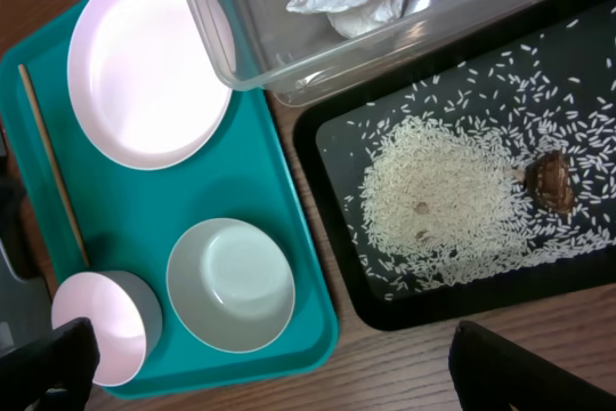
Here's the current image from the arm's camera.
If the white plate located at (150, 95) had to be moved to sit on the centre marker, should it go right or left? right
Sharing only one half of the picture, left or right, which half would mostly leave out the teal tray located at (136, 207)? right
Which half of the photo should I crop off to keep the part of the black tray located at (602, 267), right or left? left
